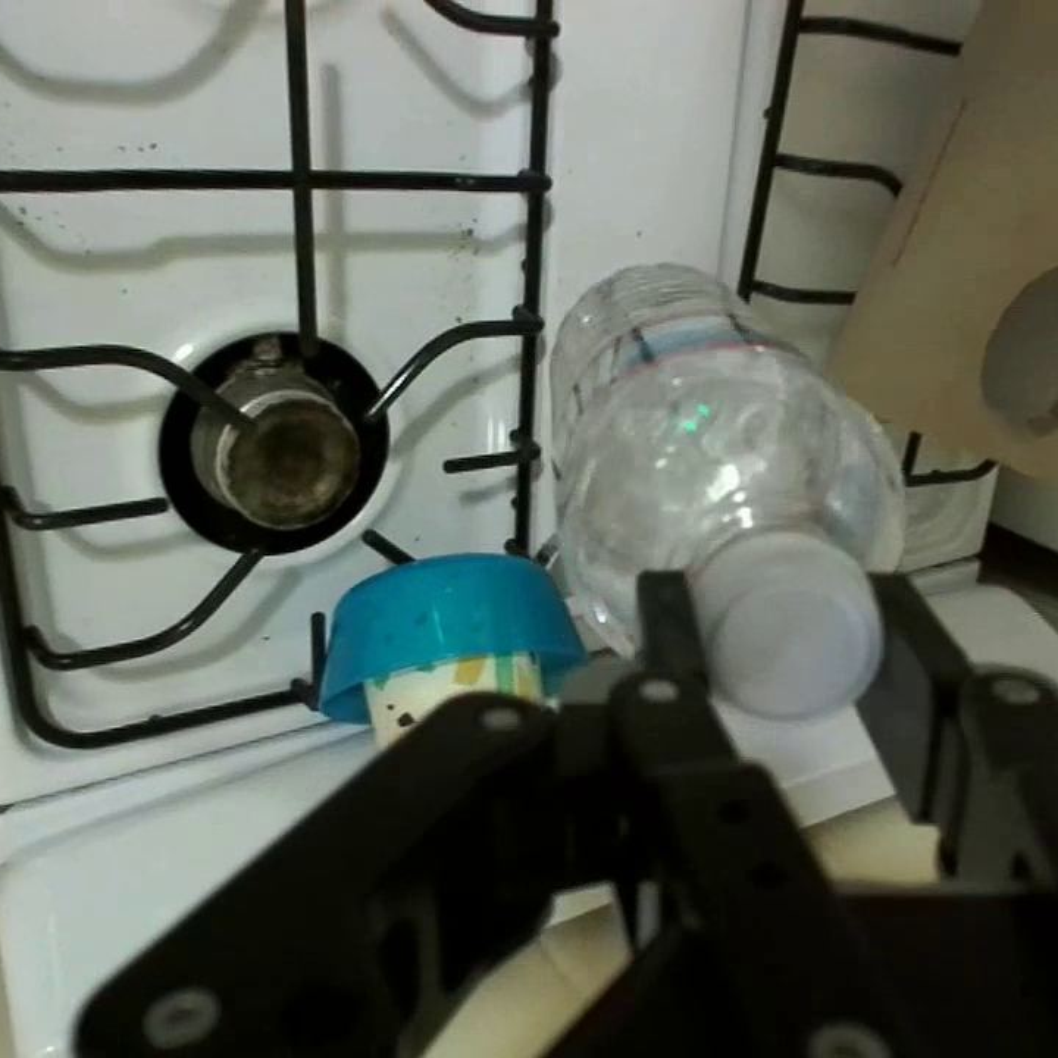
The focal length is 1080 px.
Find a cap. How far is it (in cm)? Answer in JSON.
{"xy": [789, 619], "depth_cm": 15.0}
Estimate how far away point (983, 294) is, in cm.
45.8
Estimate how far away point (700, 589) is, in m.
0.156
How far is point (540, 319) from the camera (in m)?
0.485
